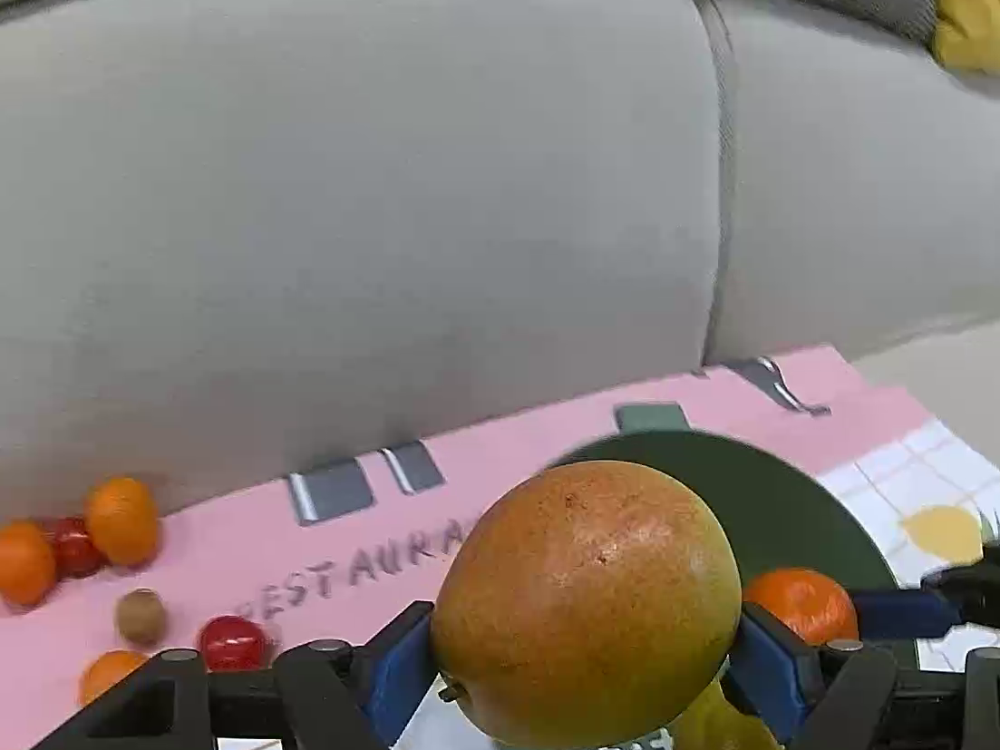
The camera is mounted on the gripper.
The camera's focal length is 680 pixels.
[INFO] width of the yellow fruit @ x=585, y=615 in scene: 58mm
